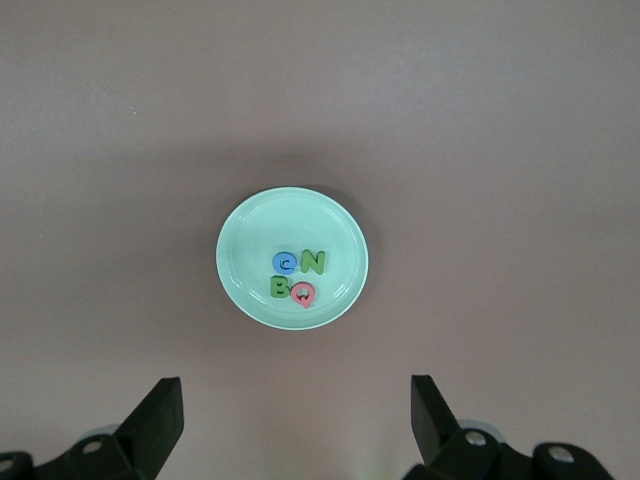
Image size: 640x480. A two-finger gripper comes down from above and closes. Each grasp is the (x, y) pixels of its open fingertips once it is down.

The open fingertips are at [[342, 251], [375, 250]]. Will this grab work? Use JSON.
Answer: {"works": true}

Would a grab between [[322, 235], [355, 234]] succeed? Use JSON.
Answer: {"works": false, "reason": "too_narrow"}

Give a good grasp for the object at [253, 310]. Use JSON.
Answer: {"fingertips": [[268, 253], [302, 261]]}

